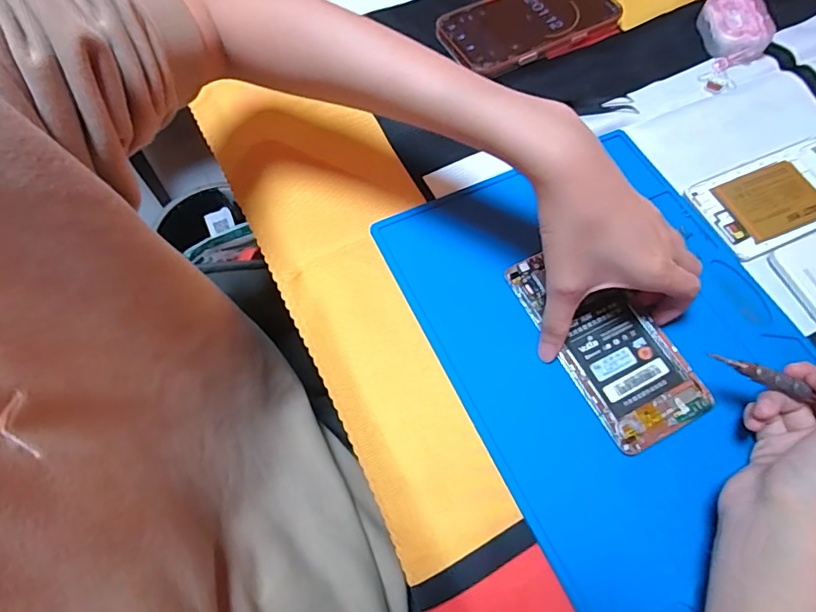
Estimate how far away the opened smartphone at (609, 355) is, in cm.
32.4
